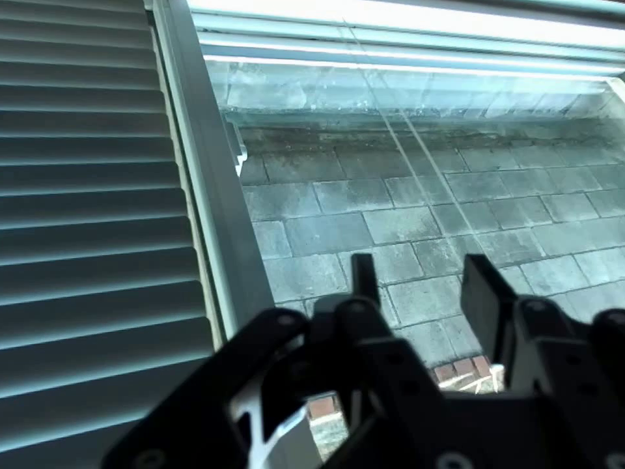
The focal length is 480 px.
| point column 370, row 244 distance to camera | 219.4 cm |
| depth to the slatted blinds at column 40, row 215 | 25.9 cm |
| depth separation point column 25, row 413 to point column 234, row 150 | 17.5 cm |
